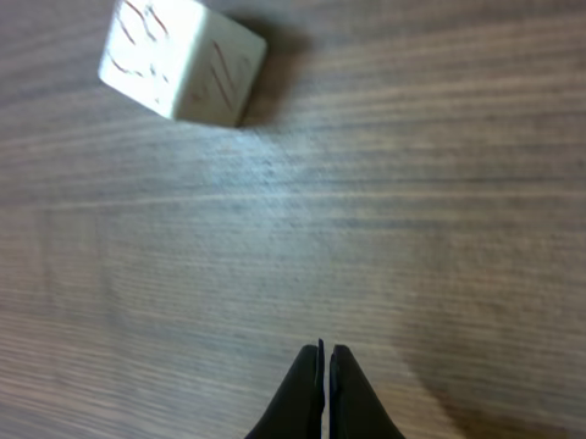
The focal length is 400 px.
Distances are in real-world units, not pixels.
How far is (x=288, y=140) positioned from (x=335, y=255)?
3.9cm

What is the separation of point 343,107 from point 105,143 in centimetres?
9.9

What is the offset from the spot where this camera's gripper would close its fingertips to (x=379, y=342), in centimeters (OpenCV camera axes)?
(1.9, 0.3, 2.6)

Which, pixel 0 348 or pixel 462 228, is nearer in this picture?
pixel 462 228

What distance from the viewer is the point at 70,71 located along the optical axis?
0.546ft

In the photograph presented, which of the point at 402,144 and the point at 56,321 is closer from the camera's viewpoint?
the point at 402,144

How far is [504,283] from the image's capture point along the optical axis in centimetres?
10.2

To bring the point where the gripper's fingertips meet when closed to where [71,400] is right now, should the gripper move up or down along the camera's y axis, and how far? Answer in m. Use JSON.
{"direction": "down", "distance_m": 0.049}

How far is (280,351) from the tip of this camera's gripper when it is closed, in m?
0.045

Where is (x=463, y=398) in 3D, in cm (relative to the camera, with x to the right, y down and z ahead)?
(4.9, 5.2, 11.1)

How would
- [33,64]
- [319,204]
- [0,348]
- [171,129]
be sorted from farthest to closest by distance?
[0,348], [33,64], [171,129], [319,204]

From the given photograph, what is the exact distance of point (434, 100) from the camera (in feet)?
0.345

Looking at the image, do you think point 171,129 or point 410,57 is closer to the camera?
point 410,57

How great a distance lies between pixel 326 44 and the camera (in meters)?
0.117

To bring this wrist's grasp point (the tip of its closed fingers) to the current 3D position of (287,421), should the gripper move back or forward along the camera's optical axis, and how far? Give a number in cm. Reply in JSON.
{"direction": "back", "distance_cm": 3.5}

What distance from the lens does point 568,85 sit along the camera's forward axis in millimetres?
91

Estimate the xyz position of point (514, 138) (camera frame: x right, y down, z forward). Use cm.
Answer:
(5.7, -2.1, 9.7)

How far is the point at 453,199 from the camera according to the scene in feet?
0.347

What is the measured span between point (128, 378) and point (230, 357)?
2.17 inches

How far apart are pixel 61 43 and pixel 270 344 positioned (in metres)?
0.146

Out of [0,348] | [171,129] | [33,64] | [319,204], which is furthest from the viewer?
[0,348]

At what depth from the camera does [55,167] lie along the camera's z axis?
177mm

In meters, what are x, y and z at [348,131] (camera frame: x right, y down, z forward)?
(0.017, -0.026, 0.117)

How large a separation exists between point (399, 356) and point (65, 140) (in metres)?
0.157

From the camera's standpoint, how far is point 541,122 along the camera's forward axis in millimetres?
94

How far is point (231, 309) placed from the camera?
0.144m

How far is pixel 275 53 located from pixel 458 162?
0.216ft
